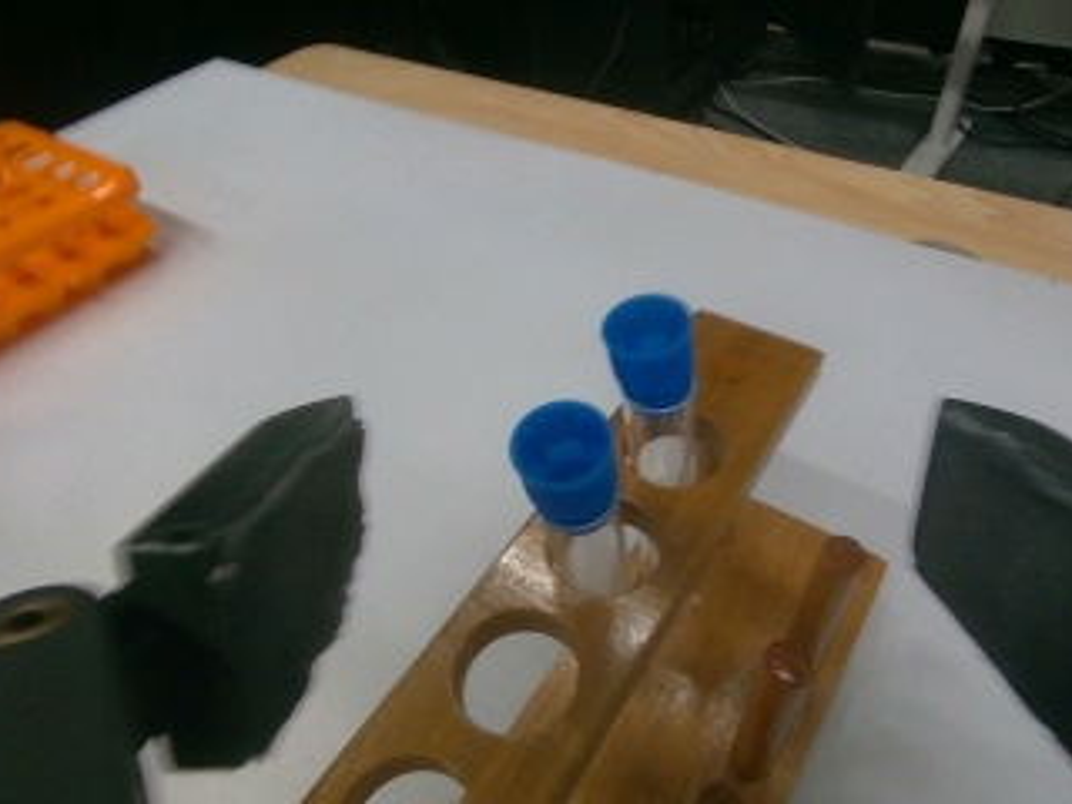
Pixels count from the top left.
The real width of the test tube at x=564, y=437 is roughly 0.5 inches.
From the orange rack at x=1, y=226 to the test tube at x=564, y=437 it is 13.9 inches.
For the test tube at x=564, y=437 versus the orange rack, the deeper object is the orange rack.
